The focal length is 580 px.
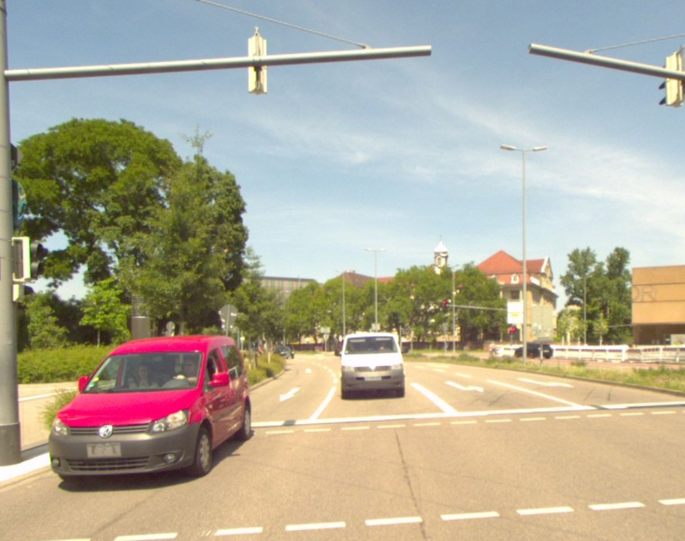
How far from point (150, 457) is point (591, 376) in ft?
60.0

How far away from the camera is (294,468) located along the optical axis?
7.90 meters

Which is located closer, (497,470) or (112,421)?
(112,421)

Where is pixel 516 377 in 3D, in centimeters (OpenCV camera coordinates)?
(742, 452, 2385)

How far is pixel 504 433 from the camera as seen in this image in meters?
10.0

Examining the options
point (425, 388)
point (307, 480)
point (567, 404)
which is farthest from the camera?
point (425, 388)

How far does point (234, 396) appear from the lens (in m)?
9.12

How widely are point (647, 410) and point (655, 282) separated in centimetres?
3972

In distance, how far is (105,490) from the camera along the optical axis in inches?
256

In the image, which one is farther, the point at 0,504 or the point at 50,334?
the point at 50,334

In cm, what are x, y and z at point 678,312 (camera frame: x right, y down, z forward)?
(2750, 342, 4597)

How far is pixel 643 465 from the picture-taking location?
707 centimetres

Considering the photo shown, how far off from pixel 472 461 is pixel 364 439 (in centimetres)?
285

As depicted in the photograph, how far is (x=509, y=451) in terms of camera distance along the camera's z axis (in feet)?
27.7

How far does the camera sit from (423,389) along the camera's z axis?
19851 mm

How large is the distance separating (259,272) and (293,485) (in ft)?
70.5

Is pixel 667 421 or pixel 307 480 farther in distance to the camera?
pixel 667 421

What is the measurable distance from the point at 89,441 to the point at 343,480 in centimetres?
302

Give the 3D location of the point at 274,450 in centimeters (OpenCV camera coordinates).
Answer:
(-110, 296, 939)

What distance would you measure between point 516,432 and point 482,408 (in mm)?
3859

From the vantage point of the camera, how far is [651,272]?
156ft

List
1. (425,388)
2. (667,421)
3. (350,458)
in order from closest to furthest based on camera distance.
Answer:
(350,458), (667,421), (425,388)

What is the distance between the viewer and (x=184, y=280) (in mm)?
15010
